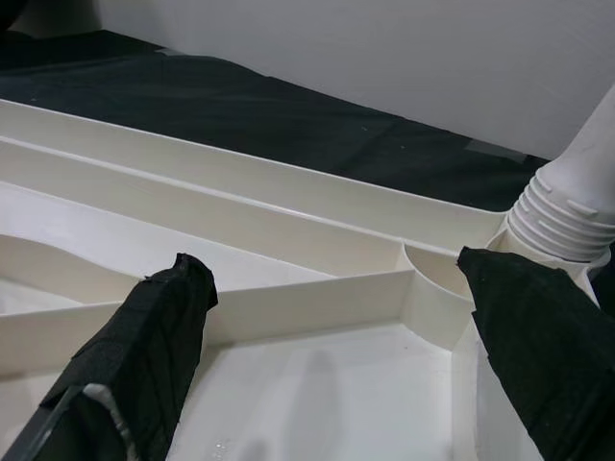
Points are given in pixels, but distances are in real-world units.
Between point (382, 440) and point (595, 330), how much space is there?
0.111 metres

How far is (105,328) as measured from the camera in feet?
0.226

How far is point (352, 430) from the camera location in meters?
0.153

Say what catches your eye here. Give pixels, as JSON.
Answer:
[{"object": "tilted leg", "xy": [568, 206]}]

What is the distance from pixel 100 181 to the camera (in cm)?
26.1

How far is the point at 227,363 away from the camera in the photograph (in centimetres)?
17.2

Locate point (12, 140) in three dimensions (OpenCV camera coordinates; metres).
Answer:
(-0.212, -0.063, 0.275)

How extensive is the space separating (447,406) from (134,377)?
0.146 m

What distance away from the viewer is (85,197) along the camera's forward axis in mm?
269

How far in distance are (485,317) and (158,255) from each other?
19.4 centimetres

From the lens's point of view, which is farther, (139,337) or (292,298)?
(292,298)

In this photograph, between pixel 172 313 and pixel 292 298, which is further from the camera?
pixel 292 298

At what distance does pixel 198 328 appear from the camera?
92 millimetres

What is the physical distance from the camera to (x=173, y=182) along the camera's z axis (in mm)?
255

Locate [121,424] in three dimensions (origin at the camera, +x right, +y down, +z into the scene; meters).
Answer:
(-0.030, 0.031, 0.061)

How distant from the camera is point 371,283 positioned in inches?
7.42

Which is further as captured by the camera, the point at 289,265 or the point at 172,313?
the point at 289,265

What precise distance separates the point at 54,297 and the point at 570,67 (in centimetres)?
51.3
